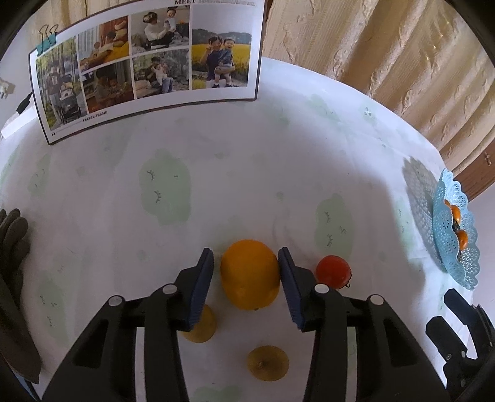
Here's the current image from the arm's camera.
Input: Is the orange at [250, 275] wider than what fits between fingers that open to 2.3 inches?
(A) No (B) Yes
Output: (A) No
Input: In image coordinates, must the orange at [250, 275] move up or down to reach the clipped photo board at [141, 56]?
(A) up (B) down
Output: (A) up
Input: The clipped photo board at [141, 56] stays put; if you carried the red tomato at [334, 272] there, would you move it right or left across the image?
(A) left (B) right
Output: (A) left
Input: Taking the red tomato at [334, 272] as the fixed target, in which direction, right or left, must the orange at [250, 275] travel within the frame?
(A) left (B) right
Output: (B) right
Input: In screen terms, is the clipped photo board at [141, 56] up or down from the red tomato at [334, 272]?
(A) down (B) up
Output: (B) up
